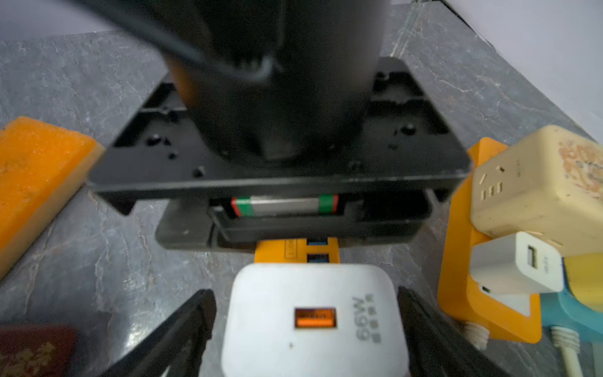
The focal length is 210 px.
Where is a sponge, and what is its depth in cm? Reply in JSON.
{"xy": [61, 160], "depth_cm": 16.8}
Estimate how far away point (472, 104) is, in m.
0.27
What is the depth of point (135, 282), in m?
0.15
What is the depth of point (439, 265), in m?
0.17
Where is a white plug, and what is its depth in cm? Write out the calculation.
Location: (516, 263)
Opposite edges: (516, 232), (516, 293)
Apparent size = 293 − 232 = 61 px
Physical size ≈ 3.5 cm
Distance = focal length × physical size ÷ apparent size = 210 × 3.5 ÷ 61 = 12.0 cm
